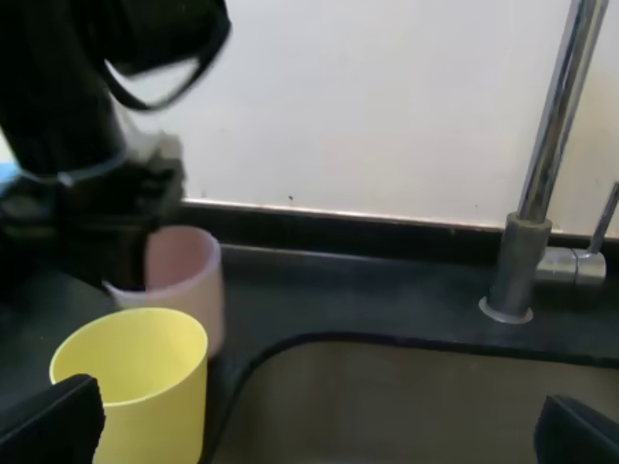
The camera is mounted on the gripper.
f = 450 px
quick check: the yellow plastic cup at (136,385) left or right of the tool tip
Left
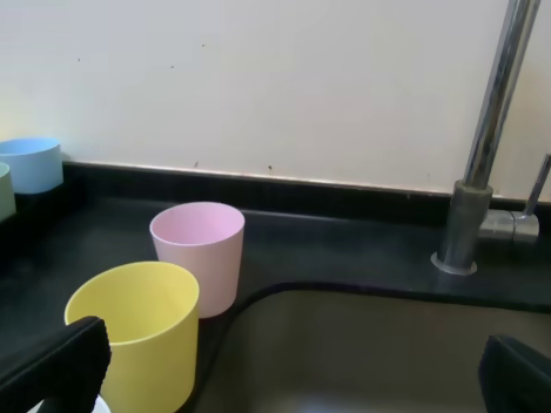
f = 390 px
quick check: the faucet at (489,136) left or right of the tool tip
Right
